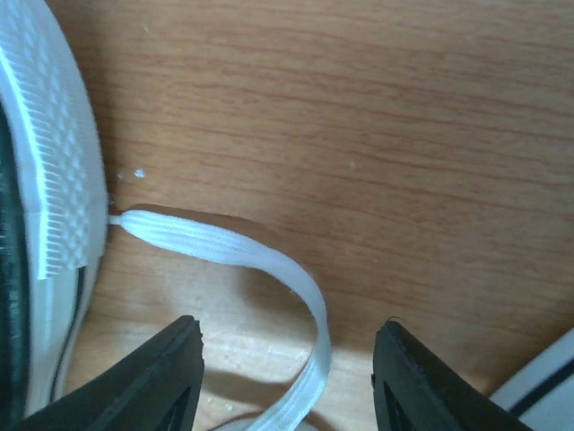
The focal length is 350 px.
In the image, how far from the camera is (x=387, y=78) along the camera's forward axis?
0.10 meters

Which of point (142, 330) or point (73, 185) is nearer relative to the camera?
point (73, 185)

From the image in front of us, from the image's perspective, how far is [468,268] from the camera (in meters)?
0.10

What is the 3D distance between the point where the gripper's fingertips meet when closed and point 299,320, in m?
0.02

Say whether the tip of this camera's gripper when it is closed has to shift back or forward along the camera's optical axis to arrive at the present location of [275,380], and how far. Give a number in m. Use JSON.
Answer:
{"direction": "forward", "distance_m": 0.022}

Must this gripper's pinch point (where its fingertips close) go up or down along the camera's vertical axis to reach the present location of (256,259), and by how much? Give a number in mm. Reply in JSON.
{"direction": "up", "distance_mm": 20}

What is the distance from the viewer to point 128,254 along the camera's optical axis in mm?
120

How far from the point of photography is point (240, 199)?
0.361 ft

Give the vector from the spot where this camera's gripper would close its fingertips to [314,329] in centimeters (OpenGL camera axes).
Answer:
(0.8, -0.3, -1.7)

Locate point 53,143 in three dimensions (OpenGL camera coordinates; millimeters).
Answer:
(-61, 19, -90)

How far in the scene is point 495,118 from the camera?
0.09 metres

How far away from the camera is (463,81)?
94 millimetres

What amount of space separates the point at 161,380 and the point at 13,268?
55mm

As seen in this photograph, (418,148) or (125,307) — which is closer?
(418,148)

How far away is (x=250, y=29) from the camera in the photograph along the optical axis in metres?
0.10

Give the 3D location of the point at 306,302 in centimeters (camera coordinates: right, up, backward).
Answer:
(0.6, -2.8, -11.1)

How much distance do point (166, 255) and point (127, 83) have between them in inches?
2.23

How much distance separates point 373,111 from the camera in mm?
99

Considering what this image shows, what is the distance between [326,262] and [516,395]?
0.06 metres

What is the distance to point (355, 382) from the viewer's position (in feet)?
0.37

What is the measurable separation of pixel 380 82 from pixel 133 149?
0.261 feet

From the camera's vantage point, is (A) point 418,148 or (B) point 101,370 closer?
(A) point 418,148

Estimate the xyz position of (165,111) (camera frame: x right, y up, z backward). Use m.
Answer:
(-0.038, 0.032, -0.110)

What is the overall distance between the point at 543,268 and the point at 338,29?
3.47 inches

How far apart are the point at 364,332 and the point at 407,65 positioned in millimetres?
79
